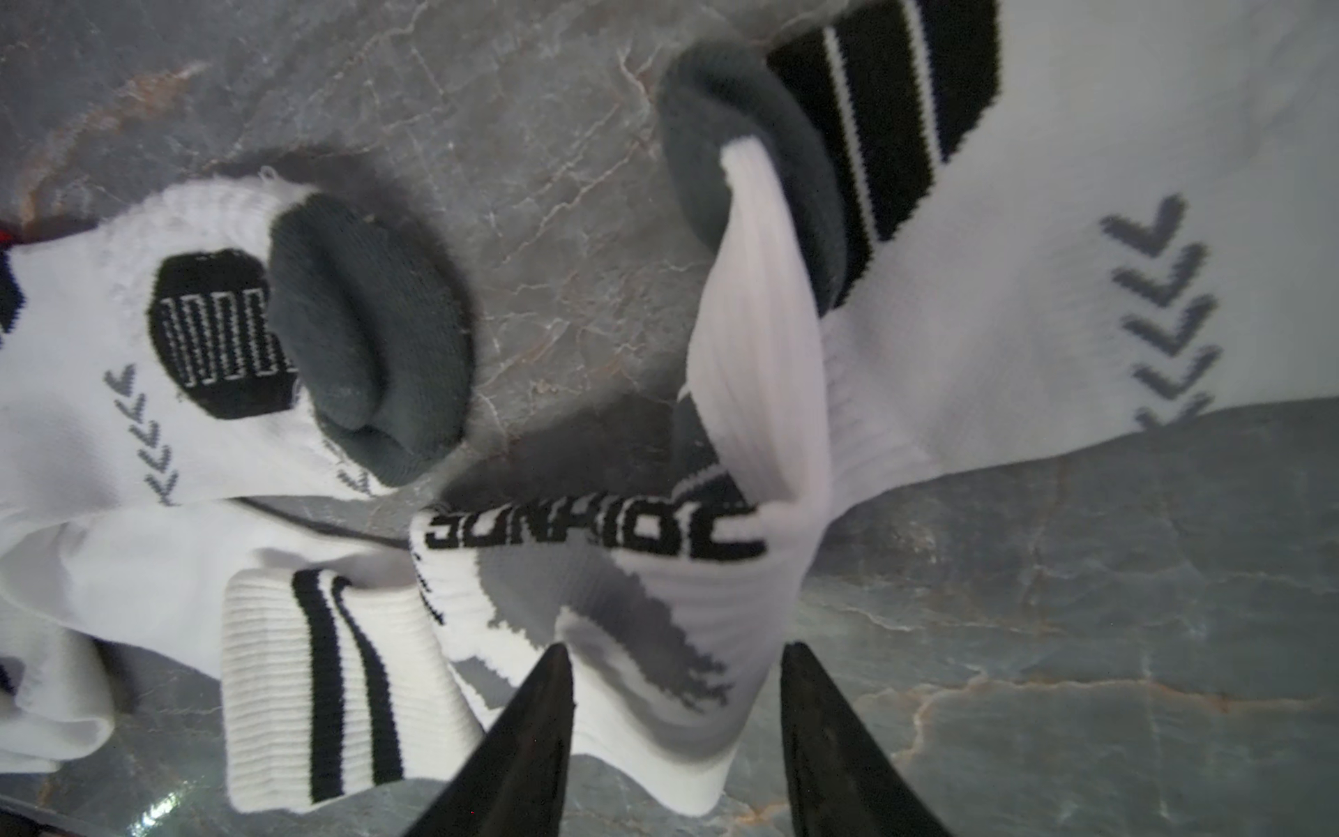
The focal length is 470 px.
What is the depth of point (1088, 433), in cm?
10.2
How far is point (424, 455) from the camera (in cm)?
13.2
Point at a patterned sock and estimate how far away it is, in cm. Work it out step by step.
Pixel: (160, 402)
Endpoints: (193, 183), (241, 495)
Size in the image = sqrt((241 - 193)^2 + (495 - 183)^2) = 316 px
Real size ≈ 9.1 cm
Distance = focal length * real size / size in the image = 470 * 9.1 / 316 = 13.5 cm
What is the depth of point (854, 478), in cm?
11.5
